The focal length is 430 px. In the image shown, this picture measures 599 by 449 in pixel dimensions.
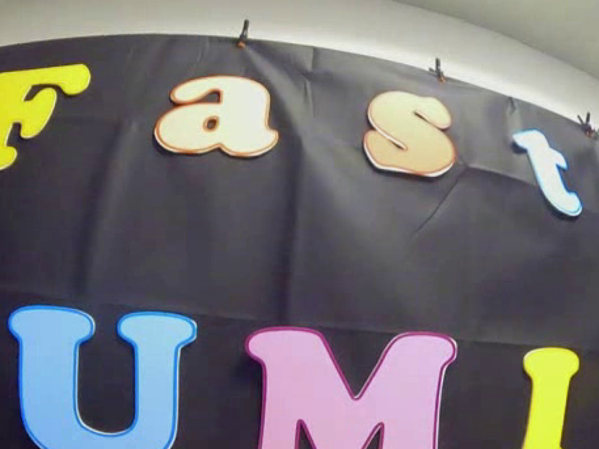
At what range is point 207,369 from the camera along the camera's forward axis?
61.5 cm

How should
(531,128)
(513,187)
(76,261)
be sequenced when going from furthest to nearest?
(531,128) > (513,187) > (76,261)

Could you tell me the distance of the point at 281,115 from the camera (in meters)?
0.83

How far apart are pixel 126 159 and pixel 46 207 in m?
0.18

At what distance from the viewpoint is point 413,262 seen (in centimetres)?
72.7

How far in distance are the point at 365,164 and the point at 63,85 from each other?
27.17 inches

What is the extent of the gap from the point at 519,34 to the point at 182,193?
2412mm

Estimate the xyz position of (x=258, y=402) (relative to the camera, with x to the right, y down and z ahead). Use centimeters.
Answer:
(-6.6, 31.9, 60.5)

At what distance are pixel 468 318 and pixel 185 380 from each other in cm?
50.9

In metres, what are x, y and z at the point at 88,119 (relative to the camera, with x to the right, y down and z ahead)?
(-0.422, -0.268, 0.764)

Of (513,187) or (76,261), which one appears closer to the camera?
(76,261)

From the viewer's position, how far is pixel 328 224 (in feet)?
2.41

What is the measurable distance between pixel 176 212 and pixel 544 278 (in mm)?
730

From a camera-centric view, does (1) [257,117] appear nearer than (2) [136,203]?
No

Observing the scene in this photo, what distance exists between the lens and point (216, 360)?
0.62m

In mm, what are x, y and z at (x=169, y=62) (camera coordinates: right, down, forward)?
(-286, -440, 869)

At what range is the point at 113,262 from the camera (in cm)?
65.8

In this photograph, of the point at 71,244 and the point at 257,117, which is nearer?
the point at 71,244

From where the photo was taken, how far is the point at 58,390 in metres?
0.56

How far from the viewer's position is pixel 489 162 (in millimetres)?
864

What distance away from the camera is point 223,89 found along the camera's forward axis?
0.84 meters

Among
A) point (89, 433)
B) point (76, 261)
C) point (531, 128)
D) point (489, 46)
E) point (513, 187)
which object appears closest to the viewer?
point (89, 433)

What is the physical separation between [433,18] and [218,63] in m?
1.67
